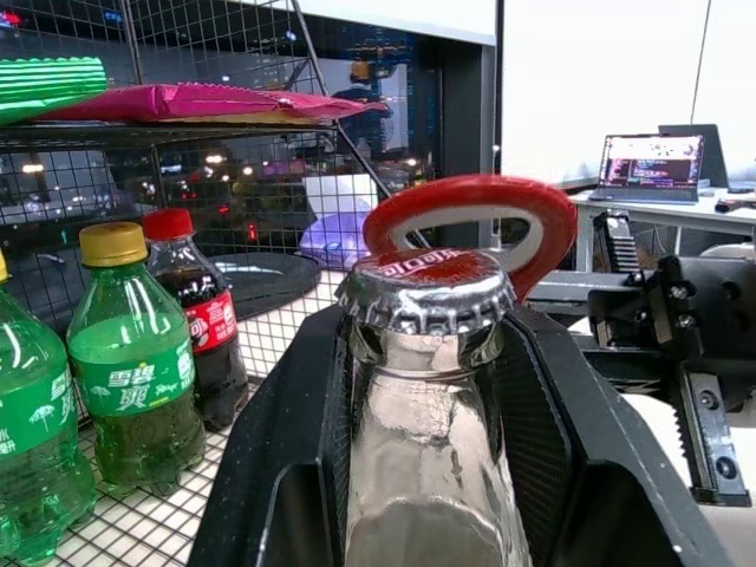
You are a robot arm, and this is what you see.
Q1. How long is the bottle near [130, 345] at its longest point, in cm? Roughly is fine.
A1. Approximately 15 centimetres.

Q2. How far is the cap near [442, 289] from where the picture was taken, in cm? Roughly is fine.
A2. I'd estimate 7 centimetres.

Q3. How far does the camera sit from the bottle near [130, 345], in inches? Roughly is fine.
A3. About 10 inches.

